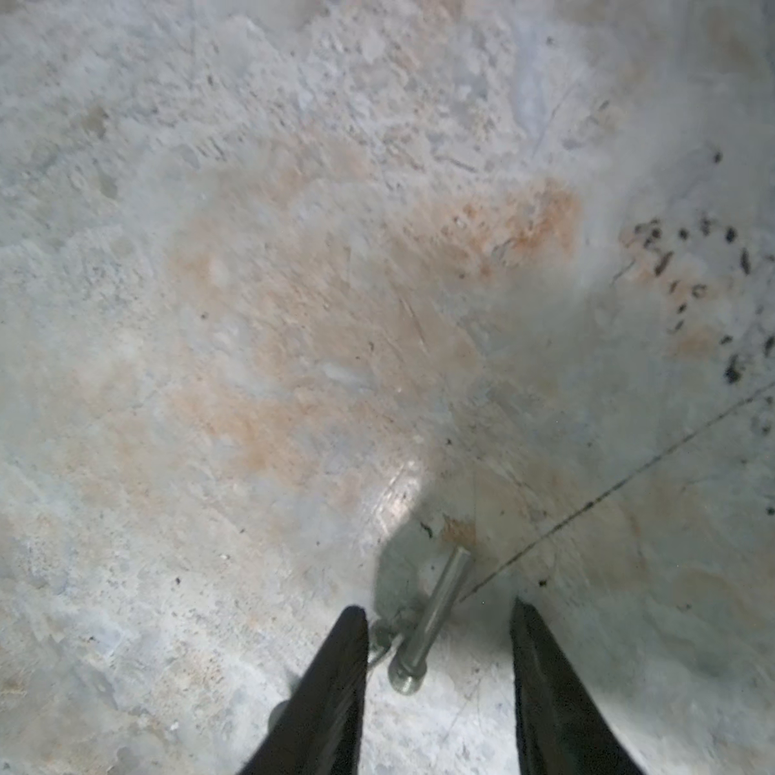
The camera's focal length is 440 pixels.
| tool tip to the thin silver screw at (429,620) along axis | 0.5 centimetres |
